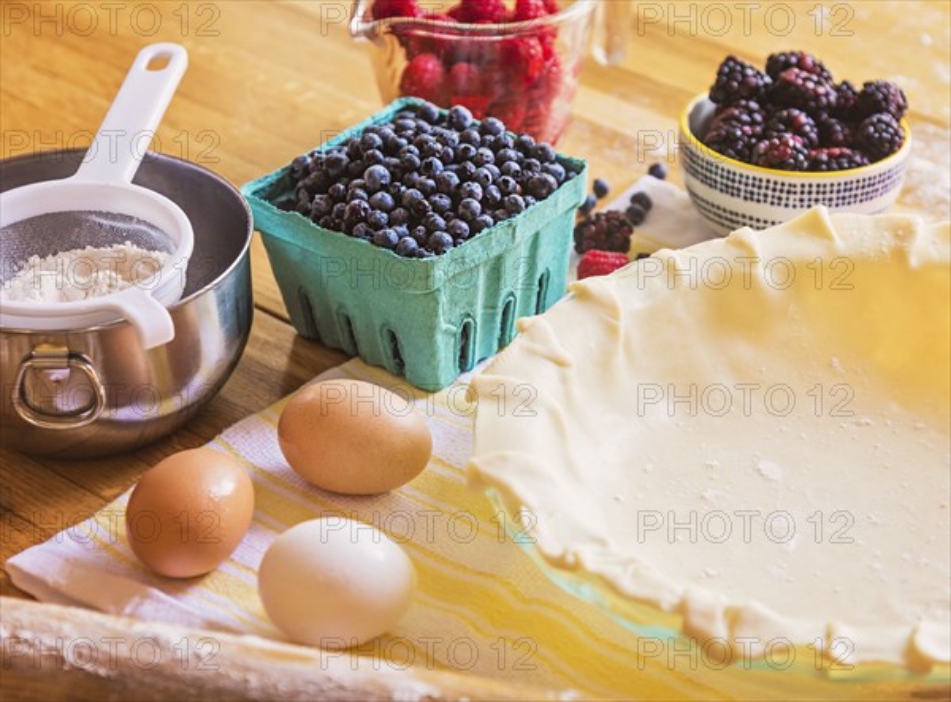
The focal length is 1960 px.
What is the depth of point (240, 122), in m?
1.028
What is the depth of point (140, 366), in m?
0.752
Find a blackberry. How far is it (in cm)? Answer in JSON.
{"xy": [802, 92], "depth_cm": 89.4}
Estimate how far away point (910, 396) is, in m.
0.771
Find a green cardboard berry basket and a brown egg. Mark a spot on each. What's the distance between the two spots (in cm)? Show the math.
Green cardboard berry basket: pixel (416, 292), depth ≈ 79.8 cm
Brown egg: pixel (354, 438), depth ≈ 75.0 cm
Difference in the image plane ≈ 6.1 cm
Depth difference = 79.8 - 75.0 = 4.8 cm
Total distance = √(difference in the image plane² + depth difference²) = √(6.1² + 4.8²) = 7.8 cm
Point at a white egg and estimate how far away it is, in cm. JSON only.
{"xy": [335, 582], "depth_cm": 68.3}
